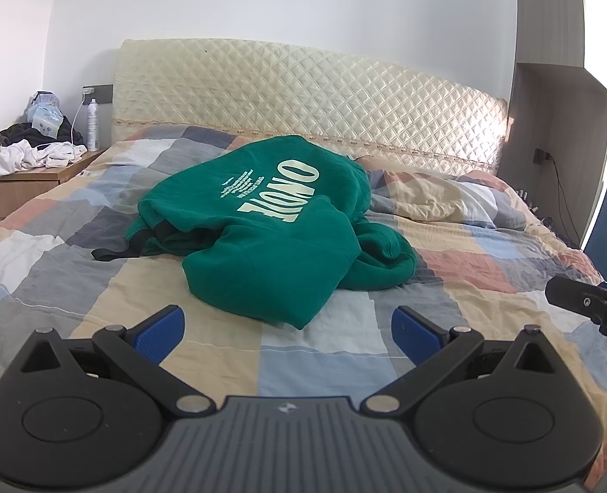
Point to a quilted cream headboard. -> <311, 98>
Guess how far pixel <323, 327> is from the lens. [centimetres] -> 49.6 centimeters.
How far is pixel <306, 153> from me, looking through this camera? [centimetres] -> 97.7 centimeters.
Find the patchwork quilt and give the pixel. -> <54, 265>
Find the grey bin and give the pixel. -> This image doesn't seem to have a grey bin in it.
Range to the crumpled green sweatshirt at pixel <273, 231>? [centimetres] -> 57.5 centimeters.
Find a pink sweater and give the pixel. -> I can't find the pink sweater in this picture.
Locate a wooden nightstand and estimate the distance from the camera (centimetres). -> <28, 184>, 91.3 centimeters
